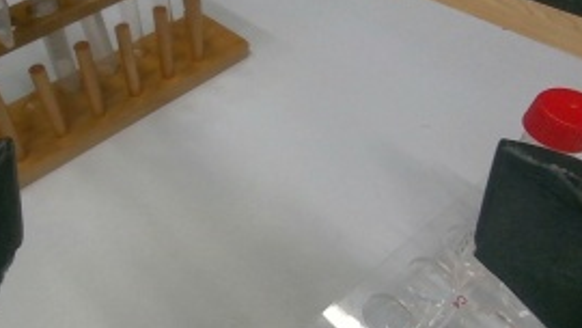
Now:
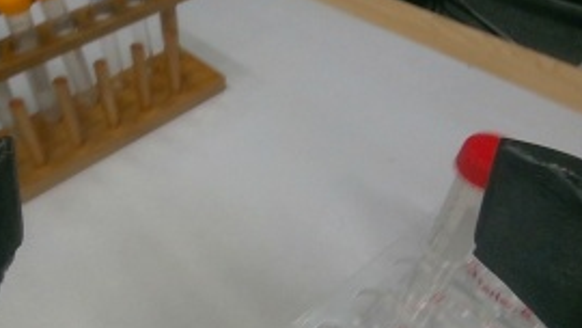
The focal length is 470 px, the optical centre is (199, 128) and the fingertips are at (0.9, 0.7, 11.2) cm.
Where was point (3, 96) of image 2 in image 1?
[22, 62]
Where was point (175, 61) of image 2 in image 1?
[197, 26]
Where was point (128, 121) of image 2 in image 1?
[150, 90]
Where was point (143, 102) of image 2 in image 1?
[165, 69]
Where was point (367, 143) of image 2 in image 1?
[401, 110]
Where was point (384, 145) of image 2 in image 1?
[420, 112]
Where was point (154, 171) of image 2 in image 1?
[178, 141]
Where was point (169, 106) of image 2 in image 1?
[192, 74]
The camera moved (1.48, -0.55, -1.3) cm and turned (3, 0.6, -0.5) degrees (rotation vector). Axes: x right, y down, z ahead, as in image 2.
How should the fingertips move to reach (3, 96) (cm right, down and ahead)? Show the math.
Same point in image 1: (22, 62)
Lens distortion: small
With the camera's turn undone = (22, 62) rotated by (-3, -0.6, 0.5) degrees = (18, 85)
Parallax in x = 18 − 3 = 15 px
Pixels from centre = 18 − 199 = -181 px
Depth = (focal length × move right − pixels from centre × move ahead) ÷ parallax = (470 × 1.48 − (-181) × (-1.3)) ÷ 15 = (695.6 − 235.3) ÷ 15 = 460.3 ÷ 15 = 30.7 cm
Right of the camera = (x − centre x) × depth ÷ focal length = (3 − 199) × 30.7 ÷ 470 = -12.8 cm
Down from the camera = (y − centre y) × depth ÷ focal length = (96 − 128) × 30.7 ÷ 470 = -2.1 cm
From the fingertips = (right, down, depth) − fingertips = (-12.8, -2.1, 30.7) − (0.9, 0.7, 11.2) = (-13.7, -2.8, 19.5) cm
Between the fingers? no
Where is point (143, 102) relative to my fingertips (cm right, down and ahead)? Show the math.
Same point in image 1: (165, 69)
Lens distortion: small
With the camera's turn undone = (165, 69) rotated by (-3, -0.6, 0.5) degrees = (161, 94)
Parallax in x = 161 − 143 = 18 px
Pixels from centre = 161 − 199 = -38 px
Depth = (focal length × move right − pixels from centre × move ahead) ÷ parallax = (470 × 1.48 − (-38) × (-1.3)) ÷ 18 = (695.6 − 49.4) ÷ 18 = 646.2 ÷ 18 = 35.9 cm
Right of the camera = (x − centre x) × depth ÷ focal length = (143 − 199) × 35.9 ÷ 470 = -4.3 cm
Down from the camera = (y − centre y) × depth ÷ focal length = (102 − 128) × 35.9 ÷ 470 = -2.0 cm
From the fingertips = (right, down, depth) − fingertips = (-4.3, -2.0, 35.9) − (0.9, 0.7, 11.2) = (-5.2, -2.7, 24.7) cm
Between the fingers? no
